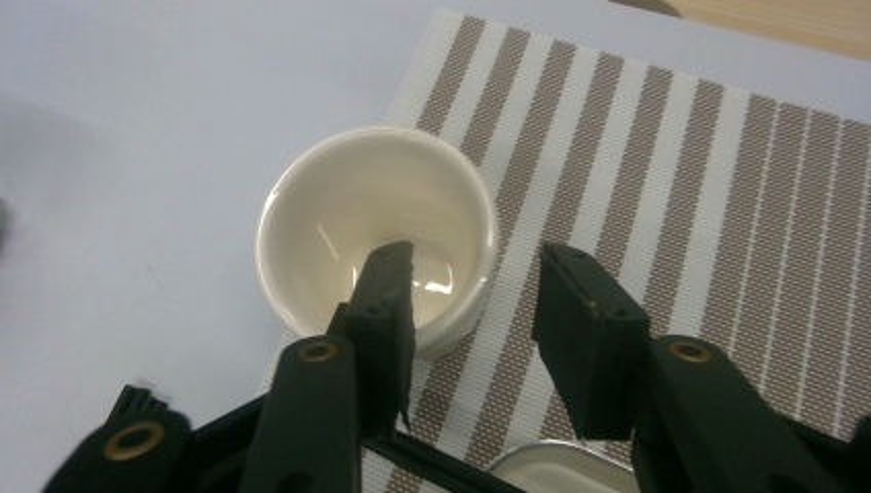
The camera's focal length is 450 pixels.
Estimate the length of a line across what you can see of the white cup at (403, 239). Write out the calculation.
Real size ~ 6.3 cm
Edges: (262, 218), (495, 254)
Size in pixels = sqrt((495 - 262)**2 + (254 - 218)**2) = 236 px
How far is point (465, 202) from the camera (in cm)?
12.6
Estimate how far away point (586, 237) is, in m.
0.183
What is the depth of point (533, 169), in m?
0.193
